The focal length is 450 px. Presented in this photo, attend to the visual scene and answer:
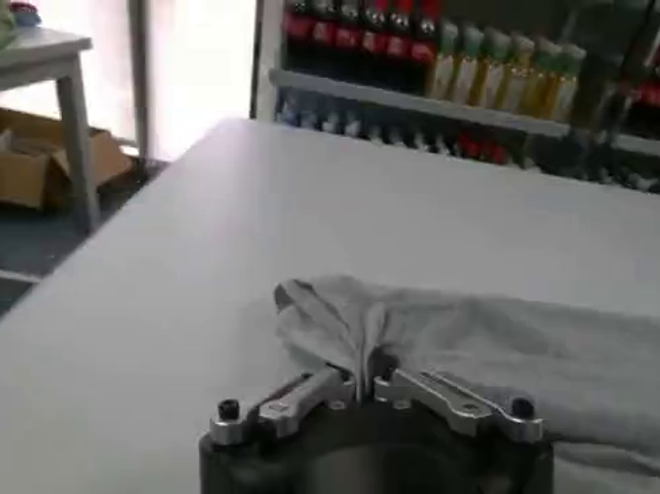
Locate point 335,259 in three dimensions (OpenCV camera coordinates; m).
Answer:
(0.004, 0.010, 0.340)

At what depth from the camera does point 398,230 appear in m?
0.399

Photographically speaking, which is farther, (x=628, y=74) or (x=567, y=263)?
(x=628, y=74)

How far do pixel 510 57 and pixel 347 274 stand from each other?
3.915ft

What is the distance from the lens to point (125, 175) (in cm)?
205.5

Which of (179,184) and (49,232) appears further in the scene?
(49,232)

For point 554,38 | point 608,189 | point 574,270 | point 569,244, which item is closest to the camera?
point 574,270

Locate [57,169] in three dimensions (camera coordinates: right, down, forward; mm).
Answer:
(-1030, -291, 1677)

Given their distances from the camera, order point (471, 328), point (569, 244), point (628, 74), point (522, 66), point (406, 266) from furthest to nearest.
1. point (522, 66)
2. point (628, 74)
3. point (569, 244)
4. point (406, 266)
5. point (471, 328)

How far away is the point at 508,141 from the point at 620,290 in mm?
1278

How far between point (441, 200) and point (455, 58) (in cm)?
94.2

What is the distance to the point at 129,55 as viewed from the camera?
1873mm

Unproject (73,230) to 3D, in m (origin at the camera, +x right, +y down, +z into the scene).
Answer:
(-0.949, -0.062, 1.642)

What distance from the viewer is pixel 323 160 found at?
520 millimetres

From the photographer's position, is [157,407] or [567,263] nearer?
[157,407]

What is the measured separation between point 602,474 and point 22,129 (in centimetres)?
239.9

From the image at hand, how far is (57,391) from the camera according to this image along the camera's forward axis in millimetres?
204

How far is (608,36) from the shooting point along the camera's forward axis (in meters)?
1.181

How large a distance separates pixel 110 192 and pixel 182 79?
0.574 m

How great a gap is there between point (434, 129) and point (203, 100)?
1024 mm

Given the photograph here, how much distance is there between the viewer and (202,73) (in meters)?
1.880

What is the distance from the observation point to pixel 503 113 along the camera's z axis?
50.19 inches

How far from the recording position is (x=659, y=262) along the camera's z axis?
426 millimetres
